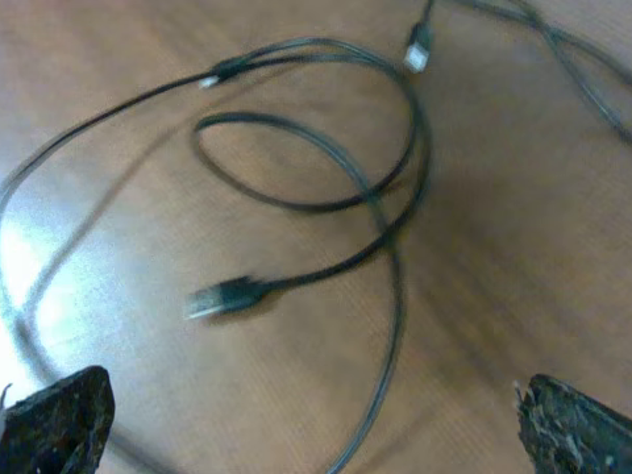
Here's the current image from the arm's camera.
Point <278, 411> is at a depth of 174 millimetres.
Of the pair point <452, 418> and point <192, 252>, the one farther out is point <192, 252>.
As the crow flies, point <452, 418> to point <187, 136> is 200 millimetres.
The z-distance from the camera to point <303, 306> is 193 millimetres.
Between point <8, 45> and point <187, 136>, the more distant from the lens is point <8, 45>.
Between point <278, 411> and point <8, 45>, the distance is 327 millimetres.
The image puts point <608, 104> at a depth of 224 millimetres.
